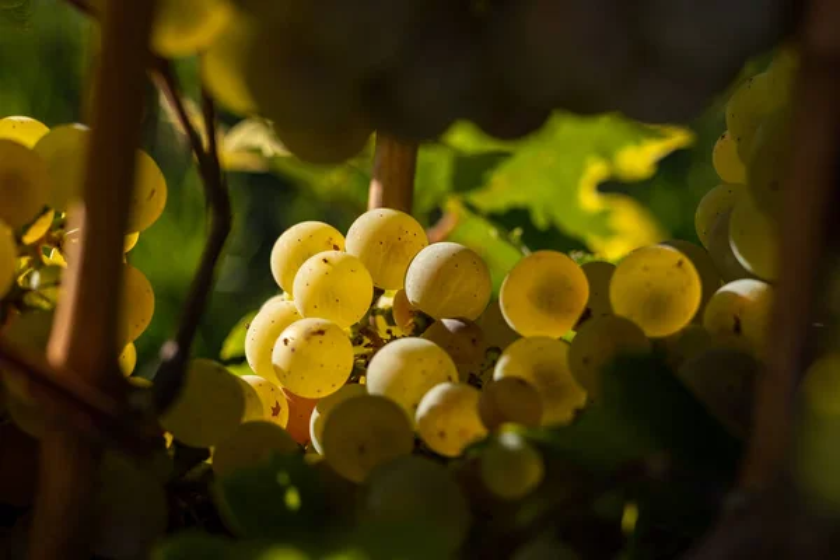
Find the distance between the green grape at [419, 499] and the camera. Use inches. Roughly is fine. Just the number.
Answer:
8
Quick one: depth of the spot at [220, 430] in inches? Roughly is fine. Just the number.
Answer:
10
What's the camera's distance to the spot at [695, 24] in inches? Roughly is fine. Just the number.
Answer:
8
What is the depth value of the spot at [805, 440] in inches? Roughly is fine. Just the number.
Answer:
8
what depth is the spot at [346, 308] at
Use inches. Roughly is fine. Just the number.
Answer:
11
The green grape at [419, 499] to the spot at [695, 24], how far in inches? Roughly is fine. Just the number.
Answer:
3
